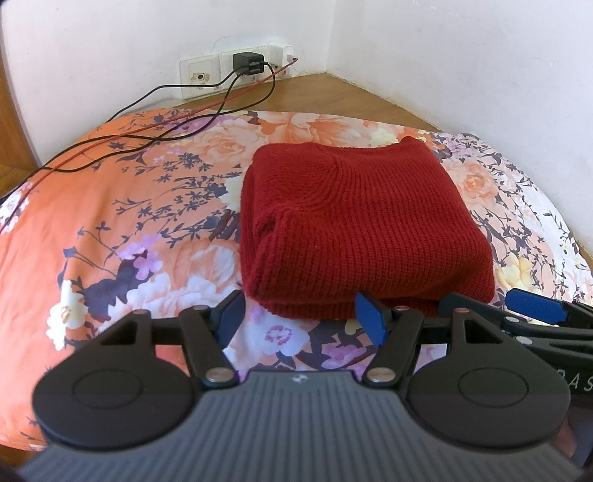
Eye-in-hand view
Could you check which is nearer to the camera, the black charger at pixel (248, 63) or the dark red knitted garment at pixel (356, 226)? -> the dark red knitted garment
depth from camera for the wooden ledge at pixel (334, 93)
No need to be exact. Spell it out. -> six hundred six millimetres
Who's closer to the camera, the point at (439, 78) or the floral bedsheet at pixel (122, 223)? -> the floral bedsheet at pixel (122, 223)
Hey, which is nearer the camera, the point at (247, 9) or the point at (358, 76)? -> the point at (247, 9)
